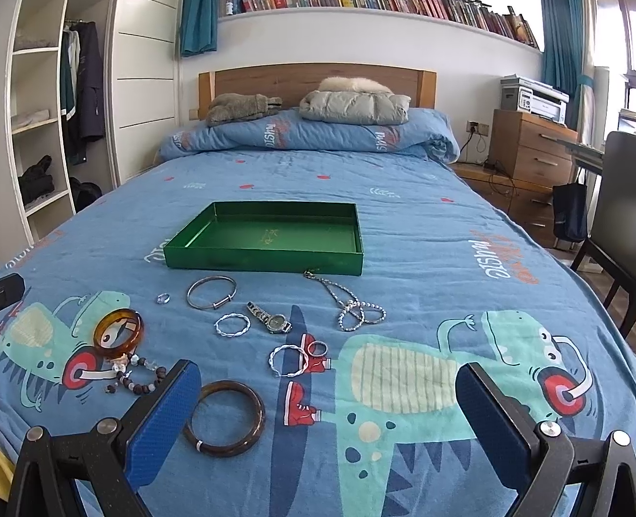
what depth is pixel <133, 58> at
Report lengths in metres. approx. 1.233 metres
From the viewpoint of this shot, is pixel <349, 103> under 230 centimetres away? yep
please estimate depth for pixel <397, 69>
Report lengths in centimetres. approx. 157.4 centimetres
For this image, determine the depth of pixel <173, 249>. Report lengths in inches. approx. 16.3 inches
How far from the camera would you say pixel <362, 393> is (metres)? approx. 0.254 metres
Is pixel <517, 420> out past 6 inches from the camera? nope
